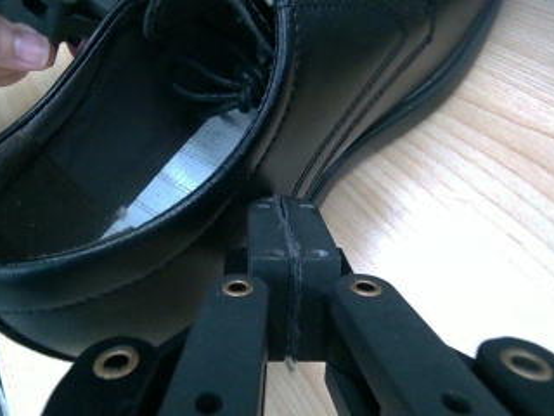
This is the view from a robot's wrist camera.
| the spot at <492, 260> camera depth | 143 millimeters |
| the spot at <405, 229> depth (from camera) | 155 millimeters |
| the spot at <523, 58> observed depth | 180 millimeters |
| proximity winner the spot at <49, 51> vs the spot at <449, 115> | The spot at <49, 51> |
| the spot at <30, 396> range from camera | 156 millimeters |
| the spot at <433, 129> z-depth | 173 millimeters |
